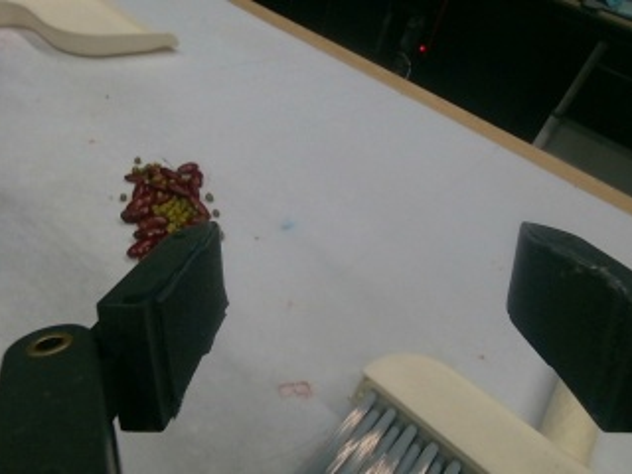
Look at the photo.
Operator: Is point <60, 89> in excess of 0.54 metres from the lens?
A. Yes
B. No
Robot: B.
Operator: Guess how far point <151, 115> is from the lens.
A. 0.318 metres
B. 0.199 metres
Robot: A.
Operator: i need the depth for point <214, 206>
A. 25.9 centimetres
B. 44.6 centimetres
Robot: A.
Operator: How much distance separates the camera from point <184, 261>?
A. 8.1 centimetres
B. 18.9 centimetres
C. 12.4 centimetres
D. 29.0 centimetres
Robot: A.
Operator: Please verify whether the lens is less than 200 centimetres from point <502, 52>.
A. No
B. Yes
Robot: B.
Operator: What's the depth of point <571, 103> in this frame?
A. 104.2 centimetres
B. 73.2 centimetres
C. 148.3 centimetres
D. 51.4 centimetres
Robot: C.
